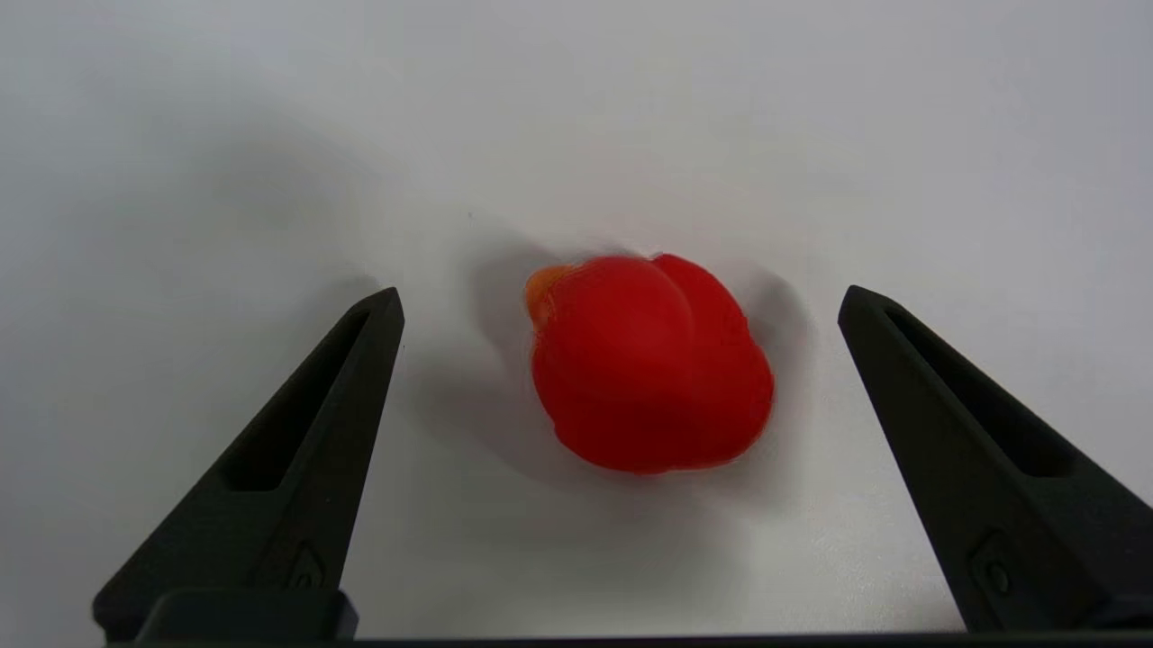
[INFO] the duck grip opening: 0.046 meters
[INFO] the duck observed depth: 0.102 meters
